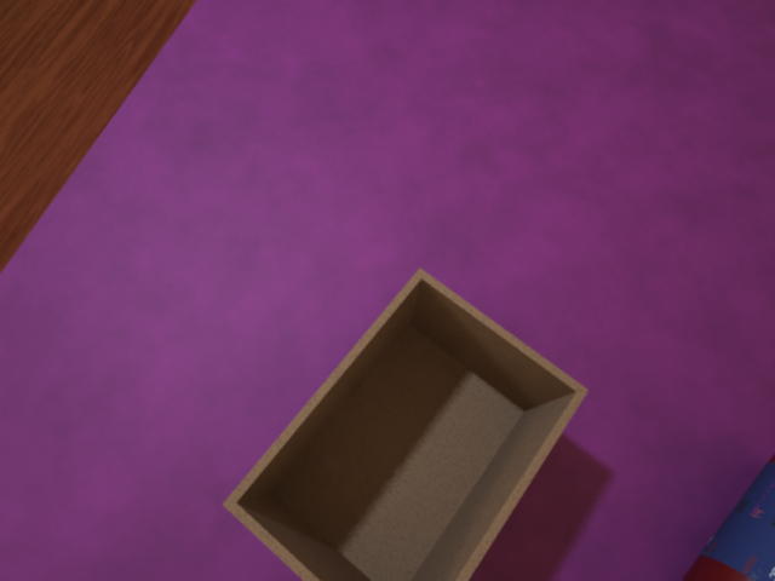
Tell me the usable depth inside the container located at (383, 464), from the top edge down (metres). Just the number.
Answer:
0.098
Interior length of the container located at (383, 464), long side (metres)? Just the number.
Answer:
0.153
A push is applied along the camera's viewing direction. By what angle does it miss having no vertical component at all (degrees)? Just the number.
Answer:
70
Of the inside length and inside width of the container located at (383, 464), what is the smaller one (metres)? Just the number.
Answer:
0.105
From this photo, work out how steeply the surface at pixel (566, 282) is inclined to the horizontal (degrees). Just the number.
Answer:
0
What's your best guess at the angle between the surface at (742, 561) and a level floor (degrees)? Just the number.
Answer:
56
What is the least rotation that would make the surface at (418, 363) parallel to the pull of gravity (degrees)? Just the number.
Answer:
90
